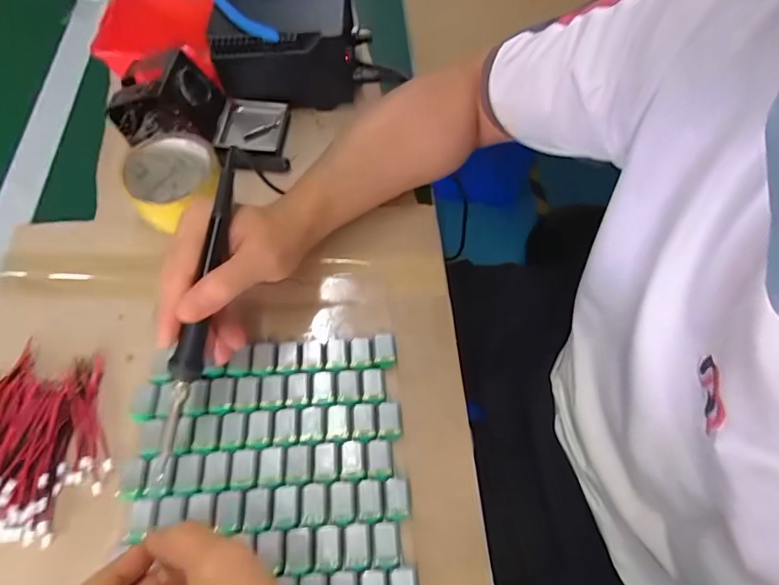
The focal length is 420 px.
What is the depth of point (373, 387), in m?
0.33
